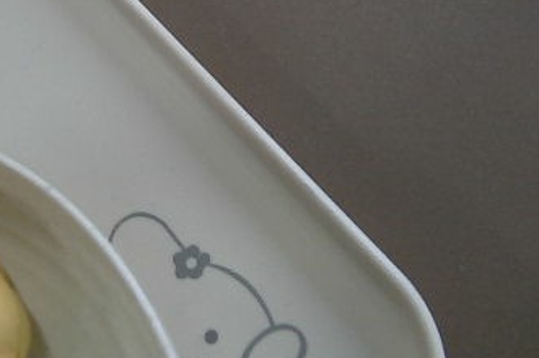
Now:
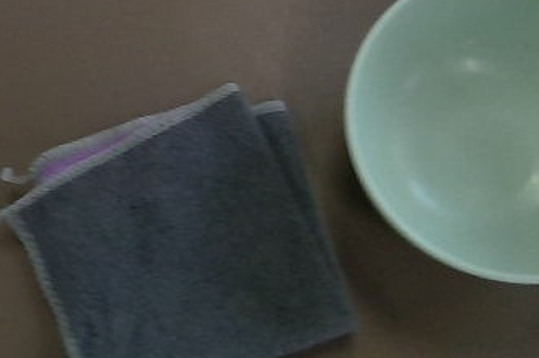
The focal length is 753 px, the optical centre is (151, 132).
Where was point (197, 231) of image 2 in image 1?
out of view
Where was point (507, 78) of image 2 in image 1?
out of view
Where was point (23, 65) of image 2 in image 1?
out of view
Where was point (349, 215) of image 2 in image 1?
out of view
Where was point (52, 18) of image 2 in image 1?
out of view
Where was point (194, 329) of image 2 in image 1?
out of view
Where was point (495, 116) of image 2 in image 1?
out of view
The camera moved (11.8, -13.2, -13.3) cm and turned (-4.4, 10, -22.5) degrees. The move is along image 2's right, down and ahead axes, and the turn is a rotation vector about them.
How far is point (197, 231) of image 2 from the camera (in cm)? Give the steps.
Match in image 1: out of view, so can't triangulate
Depth ≈ 34.6 cm
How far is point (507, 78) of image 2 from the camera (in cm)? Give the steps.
Match in image 1: out of view, so can't triangulate
Depth ≈ 34.4 cm
